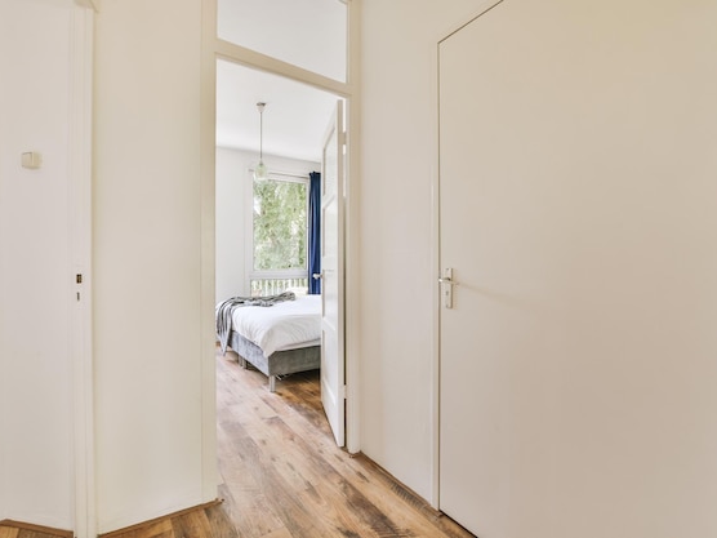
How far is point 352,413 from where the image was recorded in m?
2.17

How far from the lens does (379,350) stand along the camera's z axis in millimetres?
2050

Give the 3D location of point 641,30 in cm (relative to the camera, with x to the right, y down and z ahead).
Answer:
(77, -65, 103)

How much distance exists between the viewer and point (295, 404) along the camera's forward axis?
9.64 ft

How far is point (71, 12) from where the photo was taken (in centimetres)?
142

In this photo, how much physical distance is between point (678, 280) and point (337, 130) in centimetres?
183

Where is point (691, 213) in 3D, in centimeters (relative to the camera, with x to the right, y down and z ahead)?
(83, -14, 94)

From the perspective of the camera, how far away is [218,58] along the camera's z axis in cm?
177

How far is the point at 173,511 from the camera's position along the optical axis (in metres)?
1.65

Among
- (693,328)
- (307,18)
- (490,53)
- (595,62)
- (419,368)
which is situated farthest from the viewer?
(307,18)

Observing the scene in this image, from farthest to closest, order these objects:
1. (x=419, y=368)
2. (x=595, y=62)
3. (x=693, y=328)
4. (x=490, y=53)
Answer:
(x=419, y=368) → (x=490, y=53) → (x=595, y=62) → (x=693, y=328)

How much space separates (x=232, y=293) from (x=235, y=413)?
9.75ft

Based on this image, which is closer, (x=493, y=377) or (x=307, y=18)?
(x=493, y=377)

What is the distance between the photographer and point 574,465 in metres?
1.19

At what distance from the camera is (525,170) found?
4.31ft

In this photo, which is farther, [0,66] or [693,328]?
[0,66]

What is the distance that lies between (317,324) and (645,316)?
2.78 metres

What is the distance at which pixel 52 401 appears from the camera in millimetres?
1500

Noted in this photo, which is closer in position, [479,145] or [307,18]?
[479,145]

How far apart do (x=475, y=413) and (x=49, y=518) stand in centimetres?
176

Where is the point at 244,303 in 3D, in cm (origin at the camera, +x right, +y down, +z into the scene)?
(-129, 39, 424)

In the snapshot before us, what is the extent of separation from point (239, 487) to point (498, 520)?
1.21 metres

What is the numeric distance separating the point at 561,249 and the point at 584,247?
2.8 inches
